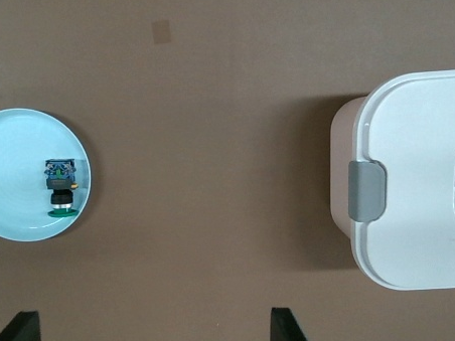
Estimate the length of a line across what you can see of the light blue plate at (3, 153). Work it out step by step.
Real span ≈ 18.2 cm
Edges: (22, 109), (22, 240)
Span in pixels = 240 − 109 = 131 px
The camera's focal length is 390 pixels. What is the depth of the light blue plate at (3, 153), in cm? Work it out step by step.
Distance = focal length × real span ÷ span in pixels = 390 × 18.2 ÷ 131 = 54.2 cm
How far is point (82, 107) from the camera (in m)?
0.533
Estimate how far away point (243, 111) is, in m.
0.541
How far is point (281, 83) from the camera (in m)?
0.537
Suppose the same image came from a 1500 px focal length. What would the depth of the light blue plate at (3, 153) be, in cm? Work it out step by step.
Distance = focal length × real span ÷ span in pixels = 1500 × 18.2 ÷ 131 = 208.4 cm
